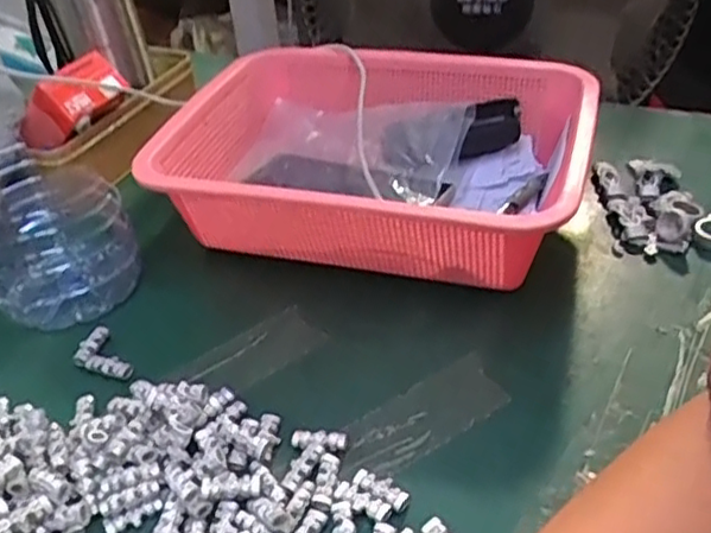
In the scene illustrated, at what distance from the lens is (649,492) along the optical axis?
0.946ft

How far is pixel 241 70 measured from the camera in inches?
23.89

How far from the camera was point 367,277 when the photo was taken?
510mm

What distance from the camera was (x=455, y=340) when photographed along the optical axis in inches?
18.19

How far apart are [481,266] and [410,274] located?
2.23 inches

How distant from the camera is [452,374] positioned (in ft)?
1.452

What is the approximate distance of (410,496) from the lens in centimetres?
37.2

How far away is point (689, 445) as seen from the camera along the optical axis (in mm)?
302

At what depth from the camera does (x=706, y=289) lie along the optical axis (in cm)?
48.5

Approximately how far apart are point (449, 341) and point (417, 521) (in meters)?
0.131

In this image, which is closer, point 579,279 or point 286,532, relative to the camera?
point 286,532

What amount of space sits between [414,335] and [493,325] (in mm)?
50

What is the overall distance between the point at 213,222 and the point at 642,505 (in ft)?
1.092

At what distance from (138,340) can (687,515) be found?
0.345 metres

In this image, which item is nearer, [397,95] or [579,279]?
[579,279]

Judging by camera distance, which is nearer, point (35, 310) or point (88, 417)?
point (88, 417)

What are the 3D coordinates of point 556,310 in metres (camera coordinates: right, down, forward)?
(0.131, 0.029, 0.476)

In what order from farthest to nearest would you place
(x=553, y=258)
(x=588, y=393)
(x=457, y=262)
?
(x=553, y=258)
(x=457, y=262)
(x=588, y=393)

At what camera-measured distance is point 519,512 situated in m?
0.367

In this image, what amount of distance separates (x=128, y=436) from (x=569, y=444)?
0.783ft

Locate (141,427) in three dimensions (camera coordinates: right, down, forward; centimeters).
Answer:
(-11.8, 8.9, 40.7)

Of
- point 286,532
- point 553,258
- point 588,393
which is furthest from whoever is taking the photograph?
point 553,258

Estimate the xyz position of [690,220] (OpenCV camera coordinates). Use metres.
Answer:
(0.238, -0.033, 0.520)
